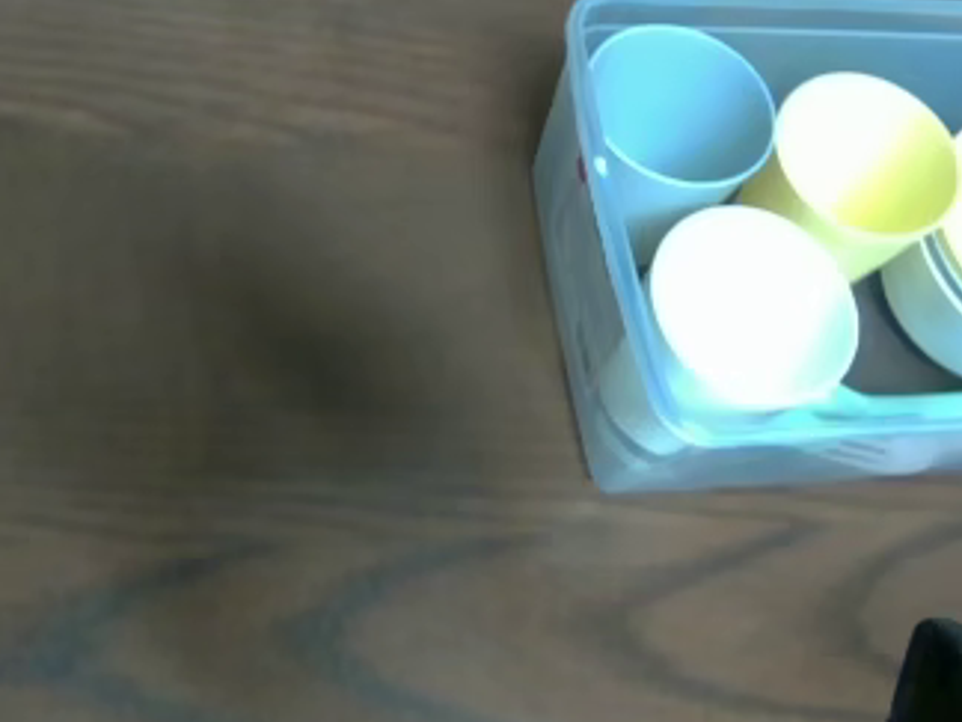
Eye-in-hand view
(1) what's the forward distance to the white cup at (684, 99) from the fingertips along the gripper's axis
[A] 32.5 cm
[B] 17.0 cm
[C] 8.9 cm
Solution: A
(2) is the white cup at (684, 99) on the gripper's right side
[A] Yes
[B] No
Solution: A
